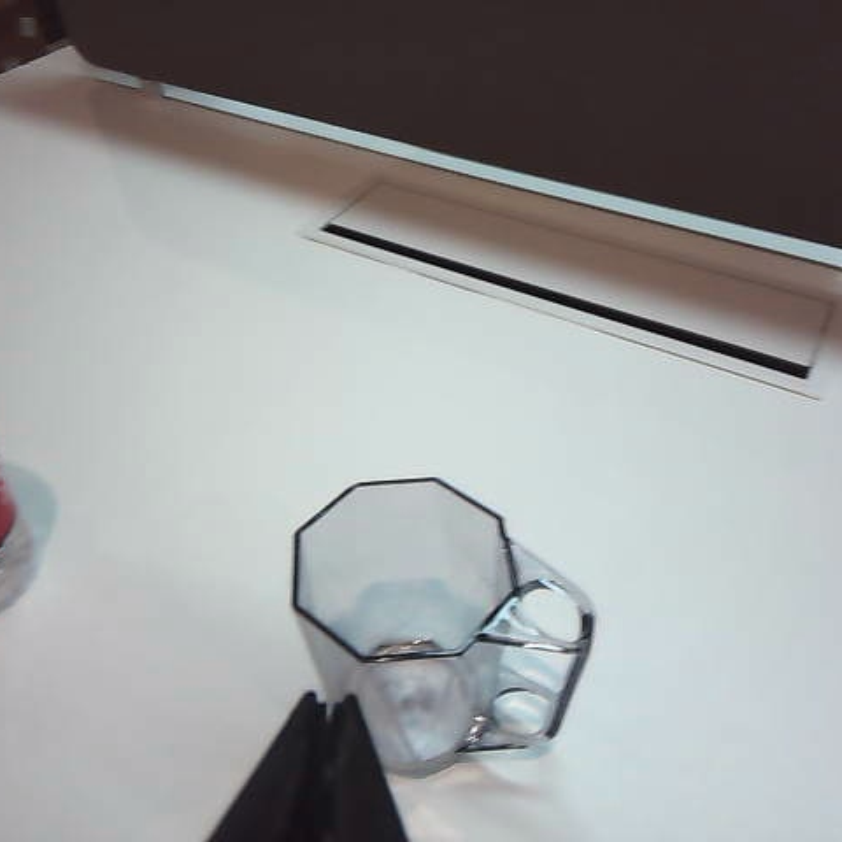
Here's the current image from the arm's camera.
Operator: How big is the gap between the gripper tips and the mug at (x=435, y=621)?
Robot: The fingertips are 28cm from the mug at (x=435, y=621).
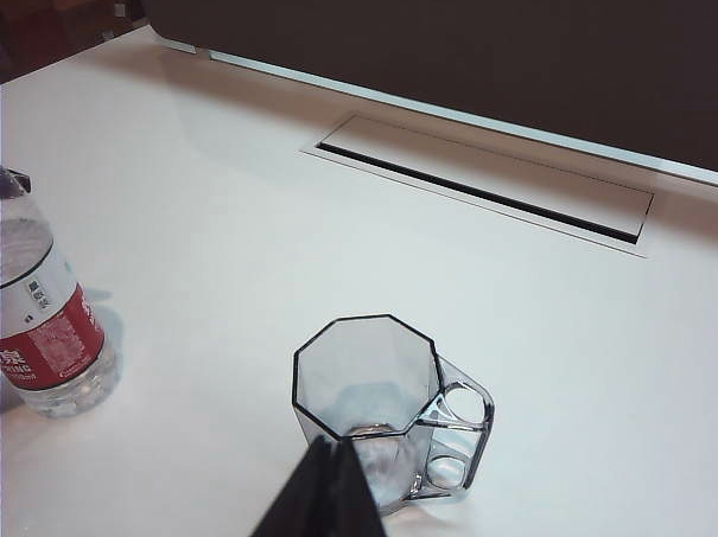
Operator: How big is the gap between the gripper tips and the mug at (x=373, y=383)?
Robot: The fingertips are 25cm from the mug at (x=373, y=383).
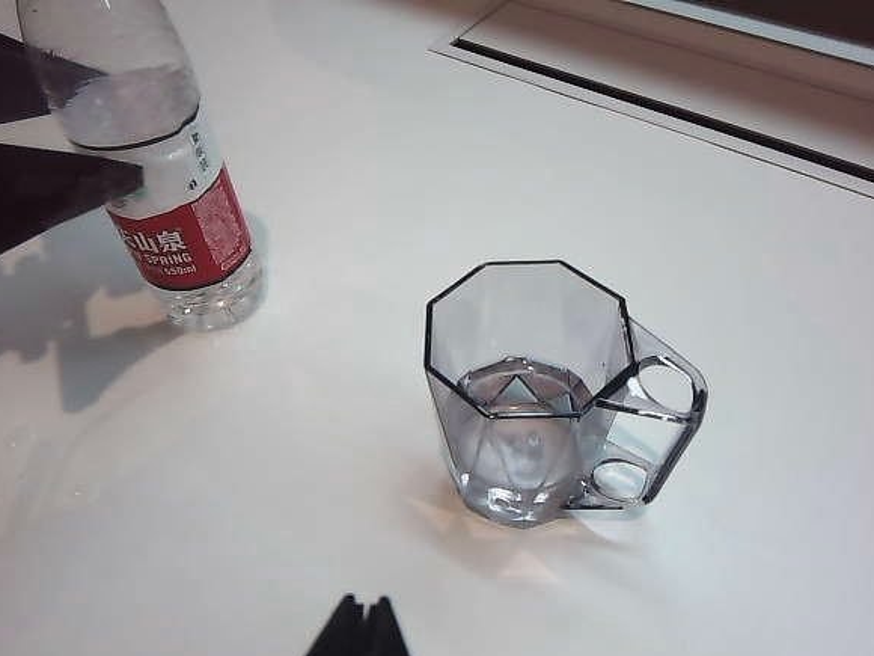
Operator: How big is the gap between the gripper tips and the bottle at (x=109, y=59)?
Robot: The fingertips are 27cm from the bottle at (x=109, y=59).
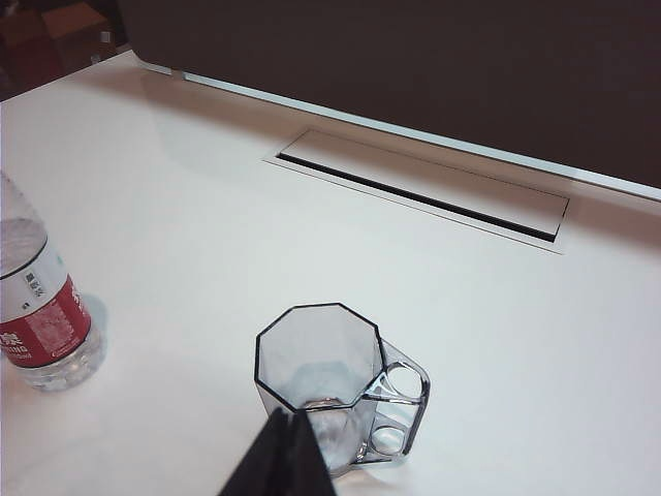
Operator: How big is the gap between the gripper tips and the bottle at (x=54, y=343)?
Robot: The fingertips are 32cm from the bottle at (x=54, y=343).
